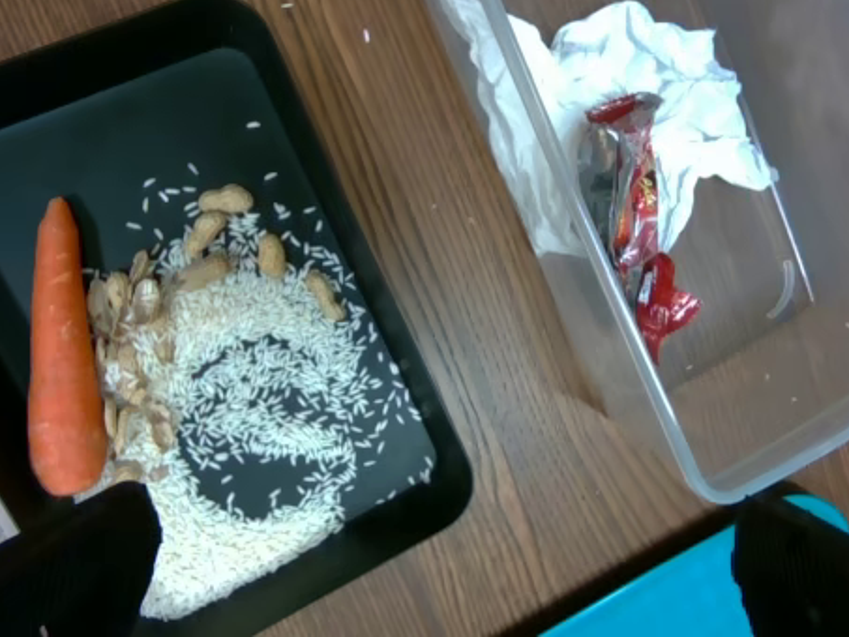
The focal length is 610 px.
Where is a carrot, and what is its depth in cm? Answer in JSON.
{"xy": [68, 441], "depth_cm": 26.8}
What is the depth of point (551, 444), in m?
0.354
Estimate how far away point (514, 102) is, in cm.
29.3
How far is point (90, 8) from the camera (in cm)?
28.3
